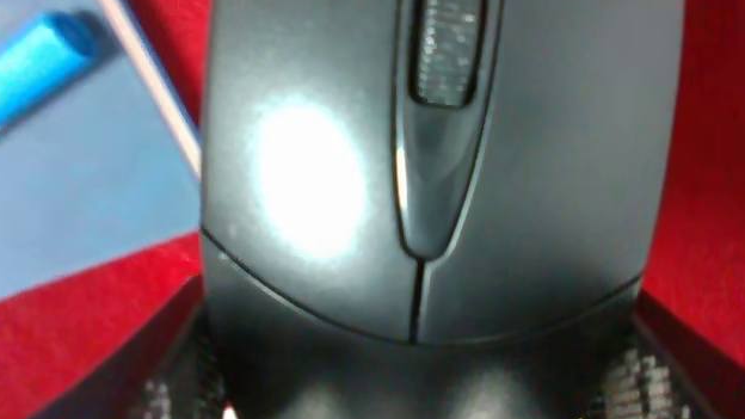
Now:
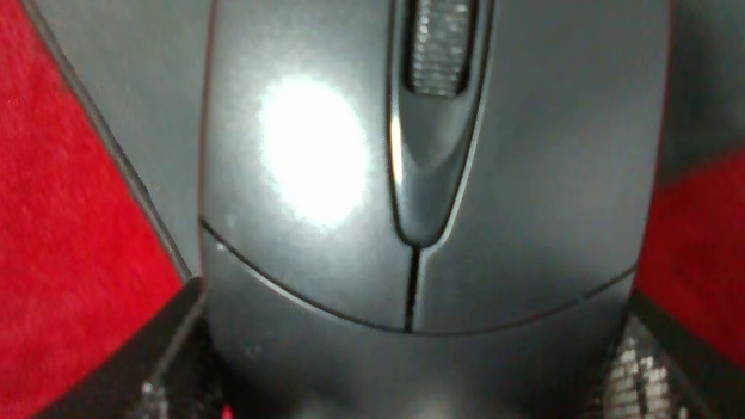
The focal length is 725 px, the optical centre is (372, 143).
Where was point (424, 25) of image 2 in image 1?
moved
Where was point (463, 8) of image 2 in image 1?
moved
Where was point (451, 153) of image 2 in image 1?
moved
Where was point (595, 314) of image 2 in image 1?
moved
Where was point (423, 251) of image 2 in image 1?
moved
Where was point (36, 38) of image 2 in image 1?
out of view
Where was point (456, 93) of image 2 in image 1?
moved
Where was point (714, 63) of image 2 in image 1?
out of view
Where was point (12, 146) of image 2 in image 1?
out of view
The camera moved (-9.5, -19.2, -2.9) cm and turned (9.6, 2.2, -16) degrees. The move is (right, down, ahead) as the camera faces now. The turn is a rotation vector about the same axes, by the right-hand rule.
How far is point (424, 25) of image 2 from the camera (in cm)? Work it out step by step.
Match in image 1: it moved, so can't triangulate
Estimated depth ~ 8.6 cm
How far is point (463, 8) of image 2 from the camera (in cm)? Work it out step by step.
Match in image 1: it moved, so can't triangulate
Estimated depth ~ 8.6 cm
